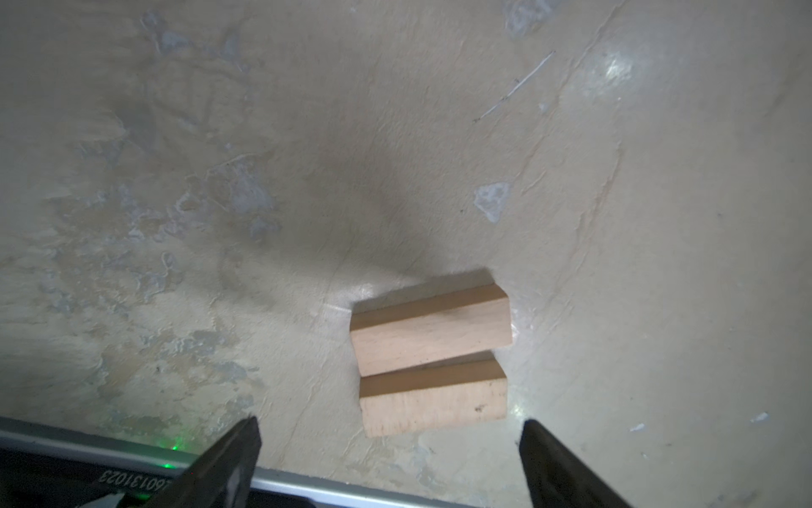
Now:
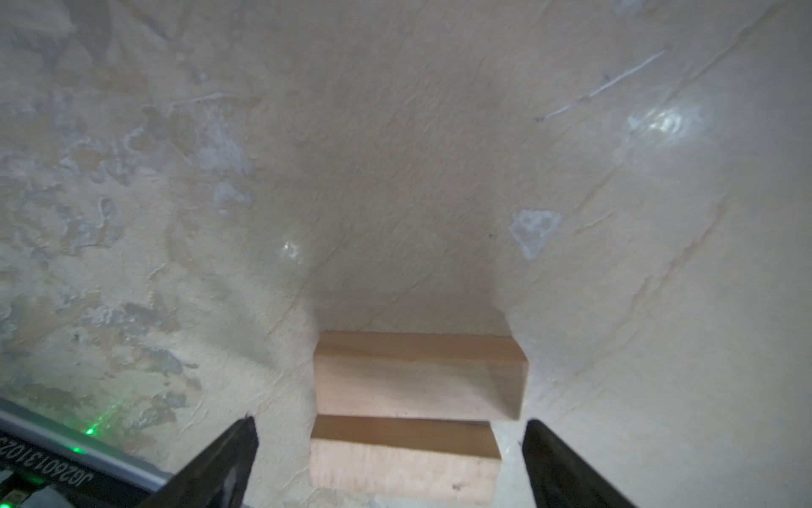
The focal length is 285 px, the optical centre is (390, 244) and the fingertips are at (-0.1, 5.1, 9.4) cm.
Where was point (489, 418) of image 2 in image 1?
[489, 347]
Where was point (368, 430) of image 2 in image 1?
[402, 380]
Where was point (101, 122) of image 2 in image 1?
[156, 196]
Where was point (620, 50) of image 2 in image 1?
[521, 60]
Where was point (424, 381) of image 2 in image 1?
[435, 330]
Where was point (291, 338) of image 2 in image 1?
[328, 326]
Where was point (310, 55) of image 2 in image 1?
[304, 112]
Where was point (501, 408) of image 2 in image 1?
[497, 337]
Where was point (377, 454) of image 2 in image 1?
[413, 398]
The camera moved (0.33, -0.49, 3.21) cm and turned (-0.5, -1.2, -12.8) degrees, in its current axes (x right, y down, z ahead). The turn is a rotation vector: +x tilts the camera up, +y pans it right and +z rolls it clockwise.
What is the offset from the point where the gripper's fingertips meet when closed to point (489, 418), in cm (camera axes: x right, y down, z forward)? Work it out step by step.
Same point in image 1: (489, 347)
Lens distortion: small
Without the rotation = (489, 347) rotated by (0.5, 1.2, 12.8) degrees = (470, 365)
Shift in y = 365 - 418 = -53 px
Pixels from centre = 365 - 244 = 121 px
Depth = (focal length × move down - pixels from centre × move ahead) / shift = (285 × (-0.49) - 121 × 3.21) / (-53) = (-139.65 - 388.41) / (-53) = -528.06 / (-53) = 10.0 cm
Right of the camera ≈ 3.5 cm
Down from the camera ≈ 5.7 cm
Offset = (right, down, depth) - fingertips = (3.5, 5.7, 10.0) - (-0.1, 5.1, 9.4) = (3.6, 0.6, 0.6) cm
Would the fingertips close on that exact spot? maybe
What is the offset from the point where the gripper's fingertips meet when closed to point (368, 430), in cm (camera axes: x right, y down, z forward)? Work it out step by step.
Same point in image 1: (402, 380)
Lens distortion: small
Without the rotation = (402, 380) rotated by (0.5, 1.2, 12.8) degrees = (378, 377)
Shift in y = 377 - 430 = -53 px
Pixels from centre = 377 - 244 = 133 px
Depth = (focal length × move down - pixels from centre × move ahead) / shift = (285 × (-0.49) - 133 × 3.21) / (-53) = (-139.65 - 426.93) / (-53) = -566.58 / (-53) = 10.7 cm
Right of the camera ≈ -0.8 cm
Down from the camera ≈ 6.5 cm
Offset = (right, down, depth) - fingertips = (-0.8, 6.5, 10.7) - (-0.1, 5.1, 9.4) = (-0.7, 1.4, 1.3) cm
Would the fingertips close on that exact spot? no
